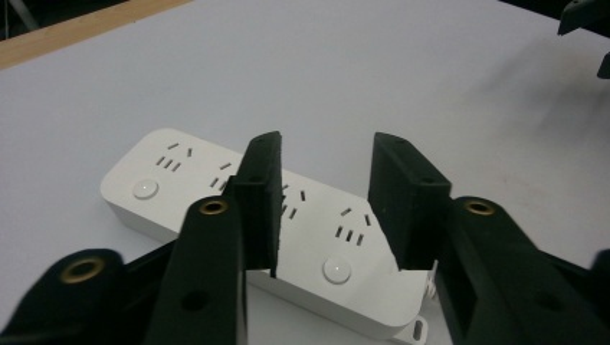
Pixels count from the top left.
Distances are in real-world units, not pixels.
Pixel (285,193) lies at a distance from pixel (462,145) of about 17.1cm.
Measured from the camera, the farther of pixel (479,224) and pixel (265,35) is pixel (265,35).
Between pixel (322,321) and pixel (433,315), the distance is 6.6cm.
Pixel (462,145) sits deeper in the scene than pixel (433,315), by 8.8cm.
